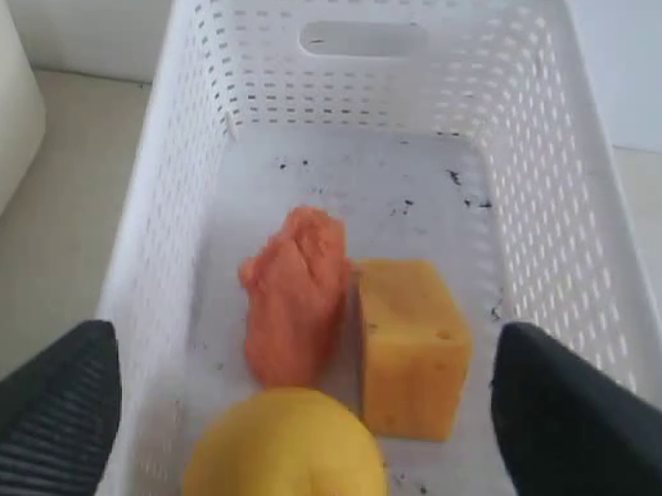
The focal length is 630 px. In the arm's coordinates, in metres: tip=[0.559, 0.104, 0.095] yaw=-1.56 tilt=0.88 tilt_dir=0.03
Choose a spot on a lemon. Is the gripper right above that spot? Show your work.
Lemon: pixel (288, 456)
Spot straight below the gripper: (311, 430)
Offset right in the image ≈ -0.007 m
Offset up in the image ≈ -0.007 m
Image right, in the arm's axes = (cos(yaw), sin(yaw)) = (cos(-1.56), sin(-1.56)) = (0.011, -1.000)
Image up, in the arm's axes = (-sin(yaw), cos(yaw)) = (1.000, 0.011)
Move = offset right * image right + offset up * image up = -0.007 * (0.011, -1.000) + (-0.007) * (1.000, 0.011) = (-0.007, 0.007) m
Goal = tip + move = (0.559, 0.104) + (-0.007, 0.007) = (0.552, 0.111) m
Length of the move = sqrt((-0.007)^2 + 0.007^2) = 0.010 m
Lined up (within 0.02 m)? 0.010 < 0.02, so yes
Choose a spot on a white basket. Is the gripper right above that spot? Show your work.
White basket: pixel (489, 180)
Spot straight below the gripper: (311, 430)
Offset right in the image ≈ 0.080 m
Offset up in the image ≈ 0.118 m
Image right, in the arm's axes = (cos(yaw), sin(yaw)) = (cos(-1.56), sin(-1.56)) = (0.011, -1.000)
Image up, in the arm's axes = (-sin(yaw), cos(yaw)) = (1.000, 0.011)
Move = offset right * image right + offset up * image up = 0.080 * (0.011, -1.000) + 0.118 * (1.000, 0.011) = (0.119, -0.079) m
Goal = tip + move = (0.559, 0.104) + (0.119, -0.079) = (0.678, 0.025) m
Length of the move = sqrt(0.119^2 + (-0.079)^2) = 0.143 m
Lined up (within 0.02 m)? 0.143 >= 0.02, so no
